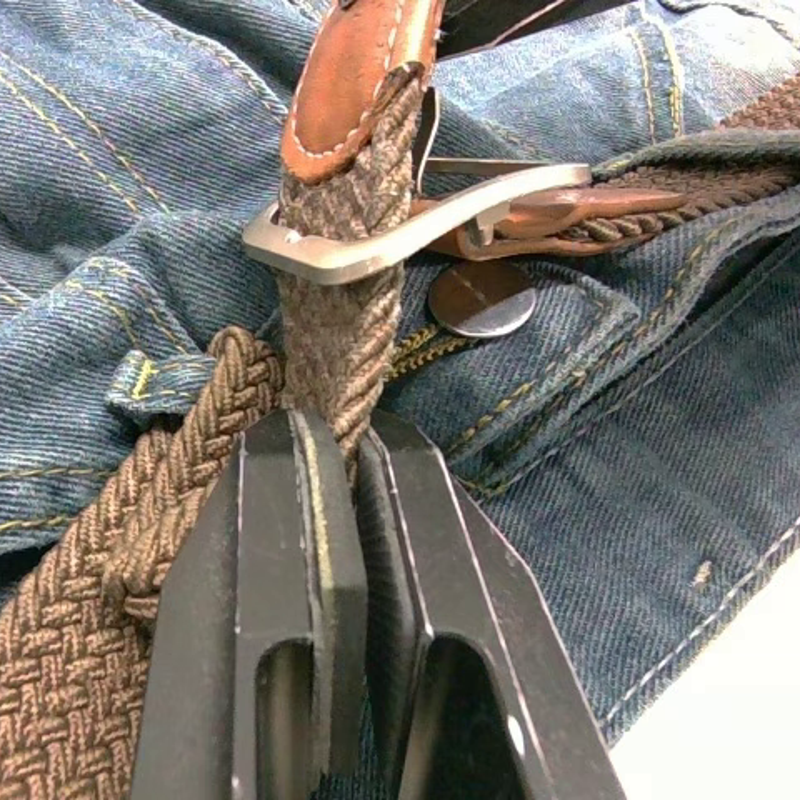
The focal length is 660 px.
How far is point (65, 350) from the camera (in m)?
0.102
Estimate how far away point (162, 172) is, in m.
0.125
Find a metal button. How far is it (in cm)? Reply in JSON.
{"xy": [480, 299], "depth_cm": 10.6}
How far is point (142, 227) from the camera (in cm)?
11.5
